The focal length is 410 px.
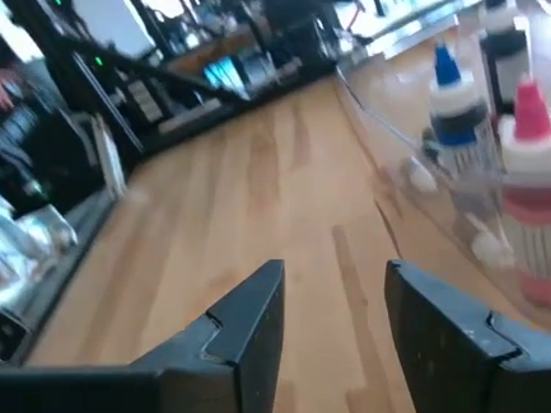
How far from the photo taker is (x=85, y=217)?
0.66 meters

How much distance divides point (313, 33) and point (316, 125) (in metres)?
0.21

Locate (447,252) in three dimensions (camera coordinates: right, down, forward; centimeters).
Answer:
(11.7, 3.1, 27.4)

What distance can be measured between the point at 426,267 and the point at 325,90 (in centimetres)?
42.2

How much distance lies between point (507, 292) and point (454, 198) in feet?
0.33

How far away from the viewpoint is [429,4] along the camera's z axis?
710 millimetres

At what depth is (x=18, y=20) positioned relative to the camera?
0.64 metres

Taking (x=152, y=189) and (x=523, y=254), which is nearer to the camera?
(x=523, y=254)

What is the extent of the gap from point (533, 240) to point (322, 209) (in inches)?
8.40

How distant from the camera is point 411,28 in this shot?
0.66 m

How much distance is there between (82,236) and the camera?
607 millimetres

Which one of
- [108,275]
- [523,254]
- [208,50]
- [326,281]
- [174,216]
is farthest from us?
[208,50]

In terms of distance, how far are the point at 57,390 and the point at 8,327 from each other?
0.46 meters

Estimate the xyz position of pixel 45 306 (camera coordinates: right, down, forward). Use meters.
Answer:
(-0.257, 0.113, 0.481)

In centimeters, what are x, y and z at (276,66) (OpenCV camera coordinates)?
(0.3, -23.3, 69.7)

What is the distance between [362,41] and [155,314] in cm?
54.9

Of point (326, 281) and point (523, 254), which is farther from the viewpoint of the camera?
point (326, 281)

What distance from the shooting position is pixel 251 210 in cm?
44.6

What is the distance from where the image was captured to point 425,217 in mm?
311

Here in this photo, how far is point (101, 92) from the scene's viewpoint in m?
0.71

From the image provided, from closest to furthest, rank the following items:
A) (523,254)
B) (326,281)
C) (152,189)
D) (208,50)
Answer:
(523,254) < (326,281) < (152,189) < (208,50)

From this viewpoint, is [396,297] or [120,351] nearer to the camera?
[396,297]

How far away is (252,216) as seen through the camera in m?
0.43
